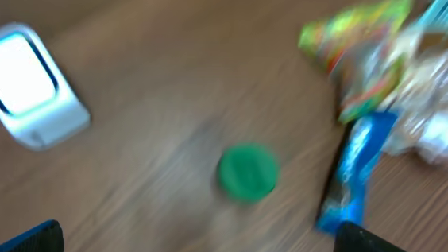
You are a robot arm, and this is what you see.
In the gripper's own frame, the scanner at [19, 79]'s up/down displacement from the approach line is 0.2 inches up.
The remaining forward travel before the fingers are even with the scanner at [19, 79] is 9.4 inches.
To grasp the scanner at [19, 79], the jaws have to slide left.
